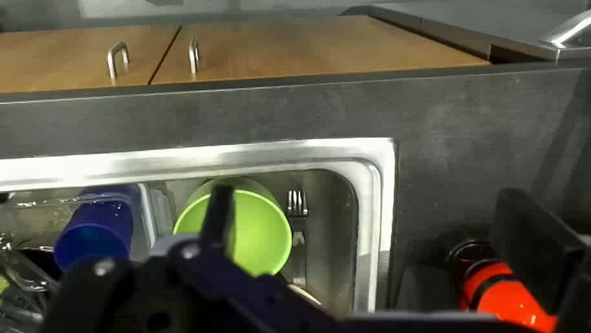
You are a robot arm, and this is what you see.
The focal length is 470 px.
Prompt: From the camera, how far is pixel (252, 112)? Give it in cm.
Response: 46.3 cm, roughly.

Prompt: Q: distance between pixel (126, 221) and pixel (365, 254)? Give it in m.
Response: About 0.286 m.

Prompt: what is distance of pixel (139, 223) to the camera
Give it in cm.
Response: Maybe 58.7 cm.

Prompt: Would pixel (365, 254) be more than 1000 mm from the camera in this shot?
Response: nope

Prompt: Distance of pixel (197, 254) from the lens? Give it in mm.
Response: Maybe 112 mm.

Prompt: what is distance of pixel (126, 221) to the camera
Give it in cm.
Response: Pixel (126, 221) sits about 56.3 cm away.

